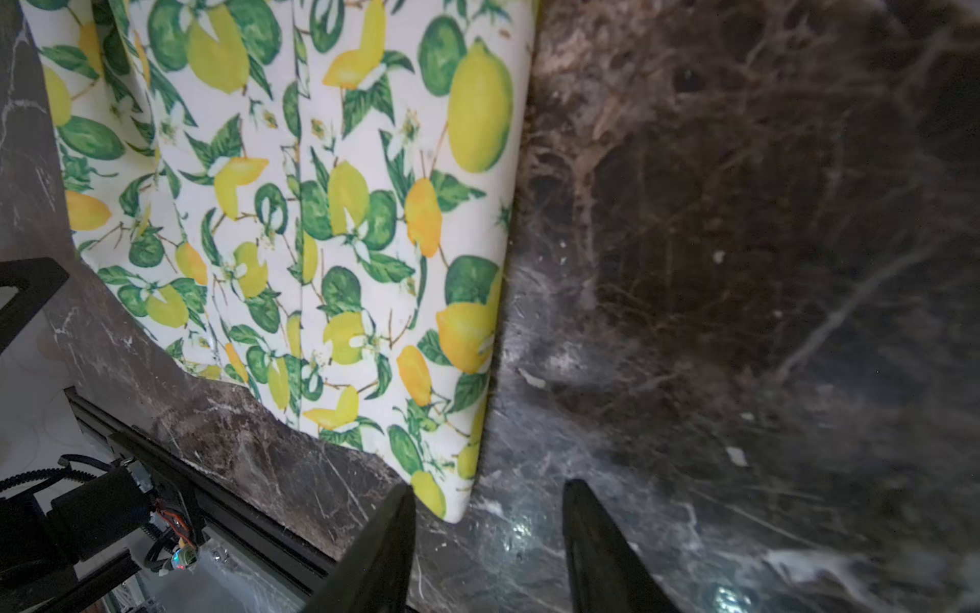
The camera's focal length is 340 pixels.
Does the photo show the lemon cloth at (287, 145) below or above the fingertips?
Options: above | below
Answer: above
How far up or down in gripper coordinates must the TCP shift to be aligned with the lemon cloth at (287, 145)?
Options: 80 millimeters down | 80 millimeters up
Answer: 80 millimeters up
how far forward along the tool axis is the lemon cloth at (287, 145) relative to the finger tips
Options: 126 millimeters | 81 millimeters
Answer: 81 millimeters
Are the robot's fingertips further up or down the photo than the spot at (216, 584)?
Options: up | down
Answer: up
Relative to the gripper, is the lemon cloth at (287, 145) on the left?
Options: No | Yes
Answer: Yes
